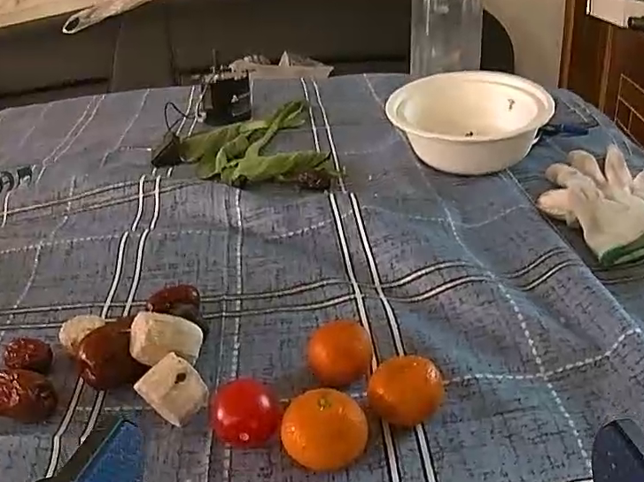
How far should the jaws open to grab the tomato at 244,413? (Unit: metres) About 0.03 metres, judging by the image.
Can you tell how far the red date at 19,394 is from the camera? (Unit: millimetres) 220 millimetres from the camera.
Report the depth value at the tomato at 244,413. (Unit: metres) Approximately 0.22 metres.
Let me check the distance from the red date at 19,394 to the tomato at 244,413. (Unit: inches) Roughly 5 inches.
